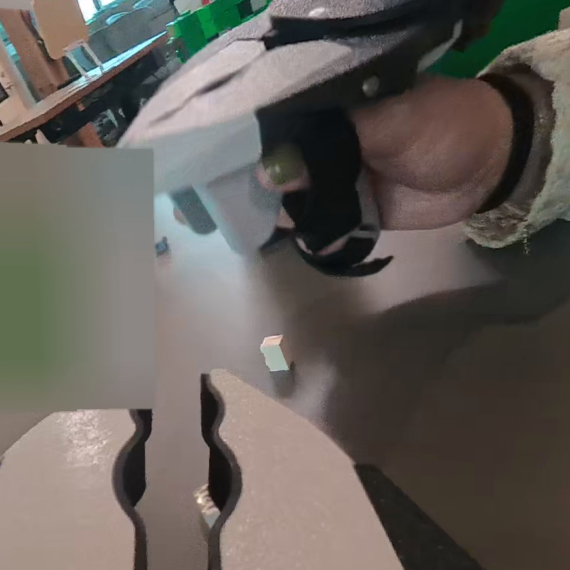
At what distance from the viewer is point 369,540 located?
0.254ft

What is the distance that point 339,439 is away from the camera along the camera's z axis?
21.5 centimetres

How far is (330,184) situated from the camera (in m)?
0.214

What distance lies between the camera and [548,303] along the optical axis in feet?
0.834

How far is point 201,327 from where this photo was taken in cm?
33.4

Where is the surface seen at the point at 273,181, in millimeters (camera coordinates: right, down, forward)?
(-7, -34, 206)

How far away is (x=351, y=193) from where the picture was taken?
0.220 meters

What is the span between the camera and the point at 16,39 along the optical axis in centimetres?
346.9

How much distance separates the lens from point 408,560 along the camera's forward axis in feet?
0.246

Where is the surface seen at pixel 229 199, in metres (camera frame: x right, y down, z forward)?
(-0.023, -0.029, 0.206)

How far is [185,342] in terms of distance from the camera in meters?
0.324
